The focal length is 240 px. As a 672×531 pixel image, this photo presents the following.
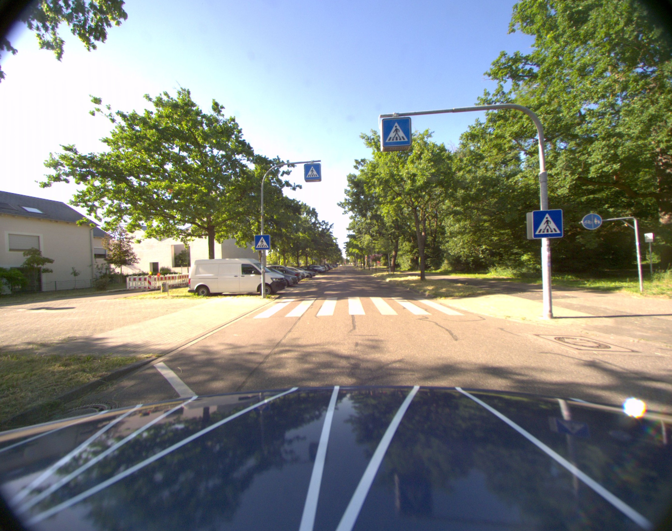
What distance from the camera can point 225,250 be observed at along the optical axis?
43.5 meters

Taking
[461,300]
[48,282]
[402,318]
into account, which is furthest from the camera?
[48,282]

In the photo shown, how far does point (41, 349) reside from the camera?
529 cm

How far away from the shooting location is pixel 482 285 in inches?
587

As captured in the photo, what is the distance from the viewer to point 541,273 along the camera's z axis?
16.9 metres

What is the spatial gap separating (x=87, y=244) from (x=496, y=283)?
3885 centimetres

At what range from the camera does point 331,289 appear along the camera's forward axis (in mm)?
15867

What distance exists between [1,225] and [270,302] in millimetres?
26889

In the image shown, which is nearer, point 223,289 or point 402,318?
point 402,318

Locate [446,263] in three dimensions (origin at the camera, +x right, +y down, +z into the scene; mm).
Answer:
(13905, -626, 29994)

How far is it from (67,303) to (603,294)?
82.7ft

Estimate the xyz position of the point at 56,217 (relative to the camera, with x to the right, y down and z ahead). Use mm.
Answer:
(-27787, -5015, 23389)

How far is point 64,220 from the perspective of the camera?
77.0ft

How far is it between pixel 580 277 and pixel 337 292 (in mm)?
15920

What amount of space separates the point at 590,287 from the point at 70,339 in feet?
64.0

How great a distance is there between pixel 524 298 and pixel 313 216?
60.6 metres

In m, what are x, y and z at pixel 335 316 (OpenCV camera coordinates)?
(-0.06, 1.55, 7.57)

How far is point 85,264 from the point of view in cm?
2516

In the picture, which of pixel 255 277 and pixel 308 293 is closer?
pixel 255 277

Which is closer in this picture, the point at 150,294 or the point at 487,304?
the point at 487,304

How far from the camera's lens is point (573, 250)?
16.0 m

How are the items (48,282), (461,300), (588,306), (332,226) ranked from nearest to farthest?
(588,306) → (461,300) → (48,282) → (332,226)

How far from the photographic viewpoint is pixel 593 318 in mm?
6589
